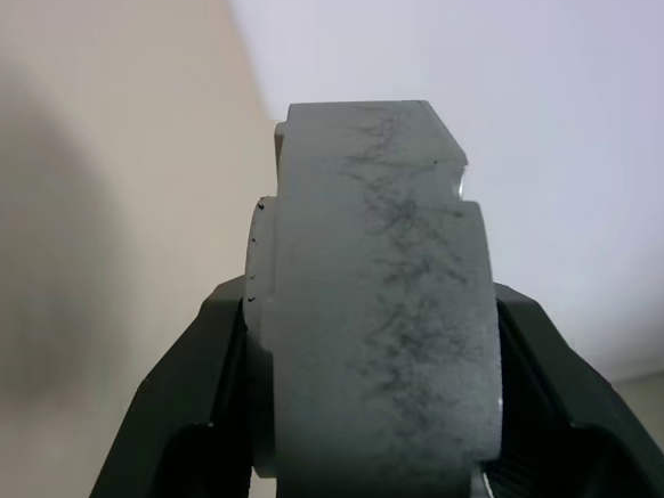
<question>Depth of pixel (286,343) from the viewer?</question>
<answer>6.1 centimetres</answer>
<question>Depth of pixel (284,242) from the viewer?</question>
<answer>6.7 centimetres</answer>
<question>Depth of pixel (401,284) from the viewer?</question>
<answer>6.4 centimetres</answer>
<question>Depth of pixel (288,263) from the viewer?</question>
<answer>6.5 centimetres</answer>
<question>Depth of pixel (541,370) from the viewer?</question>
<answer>6.4 centimetres</answer>
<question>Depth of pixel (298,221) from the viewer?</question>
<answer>6.9 centimetres</answer>
